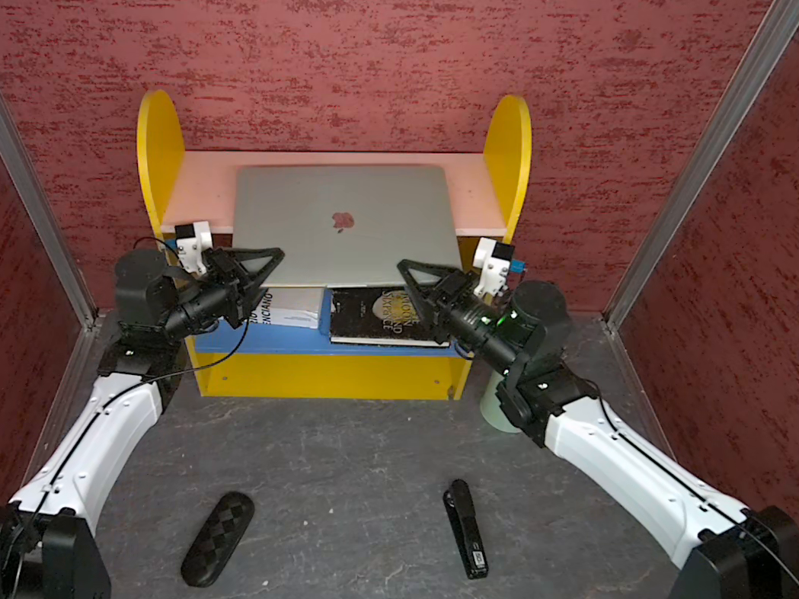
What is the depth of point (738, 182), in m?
0.907
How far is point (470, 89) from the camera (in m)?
0.881
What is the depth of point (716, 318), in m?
0.955
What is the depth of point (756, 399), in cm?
86.7
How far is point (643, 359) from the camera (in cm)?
118.5
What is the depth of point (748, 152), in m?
0.887
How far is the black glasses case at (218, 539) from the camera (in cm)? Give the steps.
Actual span ~ 16.6 cm
Edges: (191, 586), (245, 492)
Span in pixels = sqrt((245 - 191)**2 + (586 - 492)**2) = 108 px
Focal length ~ 550 px
Distance from the camera = focal length * actual span / span in pixels = 550 * 16.6 / 108 = 84.5 cm
